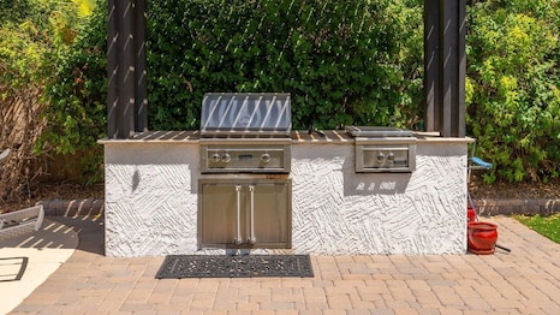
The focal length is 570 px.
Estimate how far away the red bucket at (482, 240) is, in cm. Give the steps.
Edge pixels: (482, 221), (482, 254)
Physical size ≈ 31.3 cm
Apparent size = 254 − 221 = 33 px
Distance = focal length × physical size / apparent size = 570 × 31.3 / 33 = 540.6 cm
